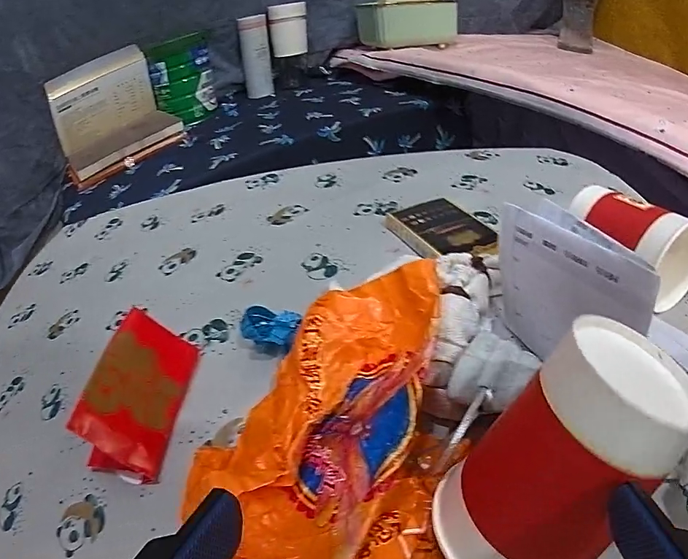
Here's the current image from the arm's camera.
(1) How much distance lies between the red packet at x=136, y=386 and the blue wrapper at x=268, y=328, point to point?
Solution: 8.1 centimeters.
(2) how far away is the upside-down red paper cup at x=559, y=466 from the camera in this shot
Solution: 10.1 centimeters.
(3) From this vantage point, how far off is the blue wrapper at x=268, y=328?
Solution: 24.3 centimeters.
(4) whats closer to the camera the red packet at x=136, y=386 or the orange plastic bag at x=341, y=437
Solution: The orange plastic bag.
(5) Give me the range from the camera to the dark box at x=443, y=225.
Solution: 31.8 centimeters.
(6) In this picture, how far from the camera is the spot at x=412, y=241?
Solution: 31.5 centimeters.
